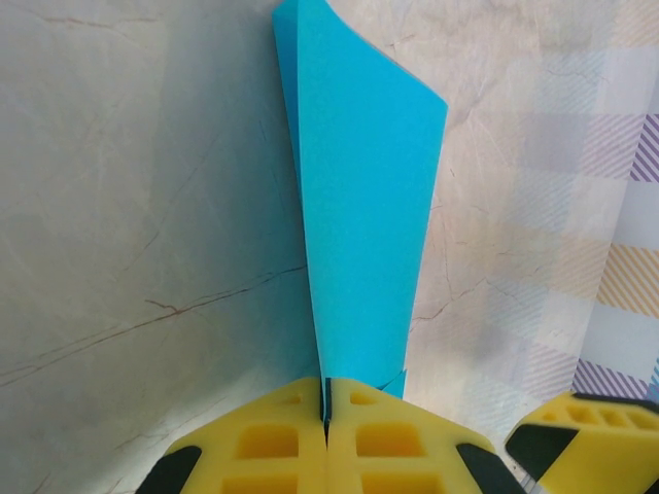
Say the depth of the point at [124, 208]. Around 2.8 inches.
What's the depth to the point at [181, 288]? Around 3.3 inches.
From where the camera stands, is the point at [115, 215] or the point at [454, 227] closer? The point at [115, 215].
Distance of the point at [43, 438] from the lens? Around 2.8 inches.
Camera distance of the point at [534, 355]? Around 13.3 inches.
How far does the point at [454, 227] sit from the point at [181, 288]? Around 4.8 inches.
